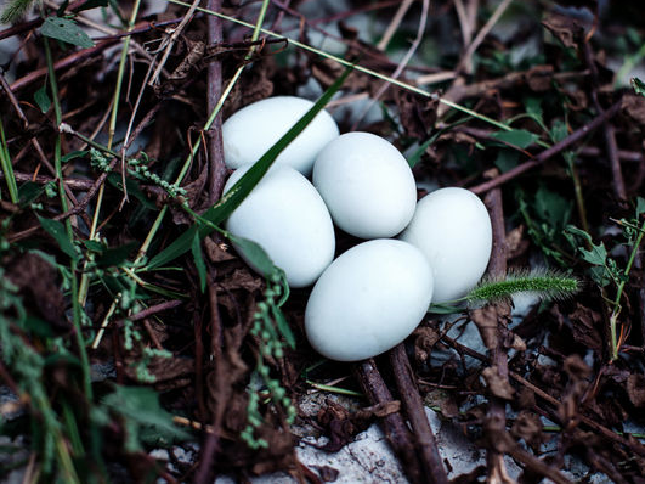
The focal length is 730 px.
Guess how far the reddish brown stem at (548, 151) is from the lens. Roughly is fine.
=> Roughly 0.35 m.
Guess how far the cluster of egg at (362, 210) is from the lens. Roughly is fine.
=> Roughly 0.30 m.
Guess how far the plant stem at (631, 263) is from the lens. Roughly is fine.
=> Roughly 0.30 m.
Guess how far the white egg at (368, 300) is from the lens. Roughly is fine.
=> Roughly 0.28 m.
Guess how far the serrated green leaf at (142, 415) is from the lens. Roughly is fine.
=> Roughly 0.24 m.
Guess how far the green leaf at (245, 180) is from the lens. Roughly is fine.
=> Roughly 0.28 m.
